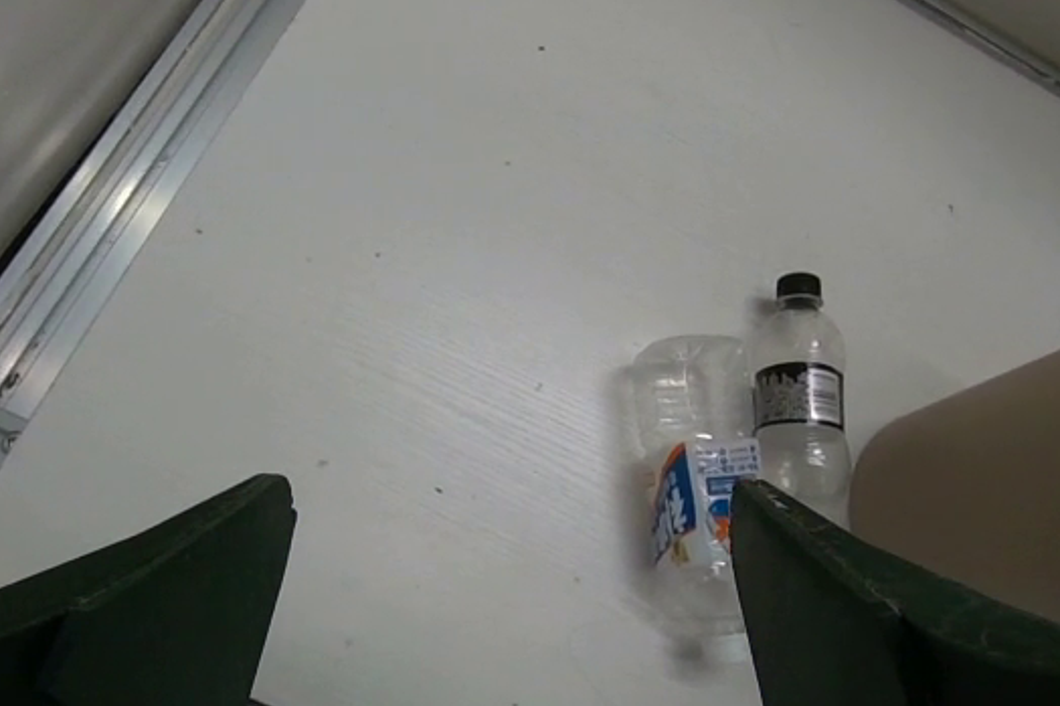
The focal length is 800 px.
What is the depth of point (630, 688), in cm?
48.6
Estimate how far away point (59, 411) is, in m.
0.448
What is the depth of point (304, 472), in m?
0.471
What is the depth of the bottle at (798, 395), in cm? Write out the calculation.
Real span ≈ 5.5 cm
Edges: (753, 398), (842, 393)
Apparent span = √((842 − 753)² + (398 − 393)²) = 89 px
Depth = focal length × real span / apparent span = 800 × 5.5 / 89 = 49.4 cm
